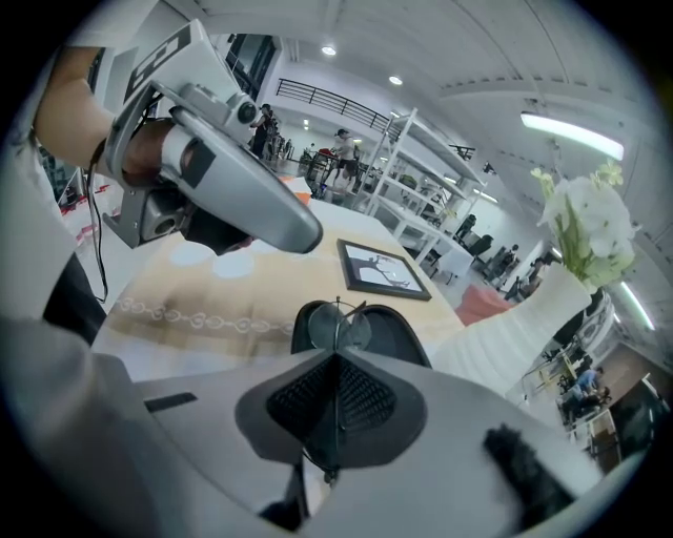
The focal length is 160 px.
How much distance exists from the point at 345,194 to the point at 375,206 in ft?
1.849

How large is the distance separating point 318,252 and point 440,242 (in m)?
2.526

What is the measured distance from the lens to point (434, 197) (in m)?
2.456

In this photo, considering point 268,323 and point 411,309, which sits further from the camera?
point 411,309

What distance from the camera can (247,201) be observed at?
2.96 inches

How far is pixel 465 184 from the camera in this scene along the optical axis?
2497 millimetres

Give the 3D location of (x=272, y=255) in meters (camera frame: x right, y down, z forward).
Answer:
(-0.116, -0.025, 0.266)

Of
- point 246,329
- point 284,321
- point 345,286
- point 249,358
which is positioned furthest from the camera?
point 345,286

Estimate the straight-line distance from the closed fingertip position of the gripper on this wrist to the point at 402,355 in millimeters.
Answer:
113

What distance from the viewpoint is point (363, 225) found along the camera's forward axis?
578 mm

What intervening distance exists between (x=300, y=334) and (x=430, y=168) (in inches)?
108.21

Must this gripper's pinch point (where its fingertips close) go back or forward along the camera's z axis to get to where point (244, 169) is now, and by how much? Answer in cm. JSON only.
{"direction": "back", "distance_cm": 3.4}

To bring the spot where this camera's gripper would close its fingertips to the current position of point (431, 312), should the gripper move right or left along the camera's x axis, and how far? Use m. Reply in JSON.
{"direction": "right", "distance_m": 0.200}

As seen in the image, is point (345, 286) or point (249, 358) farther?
point (345, 286)

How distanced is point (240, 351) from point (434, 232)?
76.76 inches

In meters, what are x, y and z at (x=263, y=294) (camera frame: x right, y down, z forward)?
(-0.101, 0.033, 0.200)

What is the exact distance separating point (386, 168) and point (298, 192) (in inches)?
77.19

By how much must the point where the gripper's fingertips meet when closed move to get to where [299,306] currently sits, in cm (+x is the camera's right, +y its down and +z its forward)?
(-4.7, -0.4, 10.1)

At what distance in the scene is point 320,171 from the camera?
4.714m

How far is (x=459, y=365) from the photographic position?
0.130 m

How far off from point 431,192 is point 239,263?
3091 mm

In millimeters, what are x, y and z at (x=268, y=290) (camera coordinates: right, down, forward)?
(-97, 28, 208)

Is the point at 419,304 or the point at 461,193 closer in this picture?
the point at 419,304

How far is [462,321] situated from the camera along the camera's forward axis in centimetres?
133.6

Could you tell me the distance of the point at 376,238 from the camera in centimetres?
52.6

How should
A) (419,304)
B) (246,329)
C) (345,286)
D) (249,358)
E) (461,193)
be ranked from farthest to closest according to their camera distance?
(461,193), (419,304), (345,286), (246,329), (249,358)

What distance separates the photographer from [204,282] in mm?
175
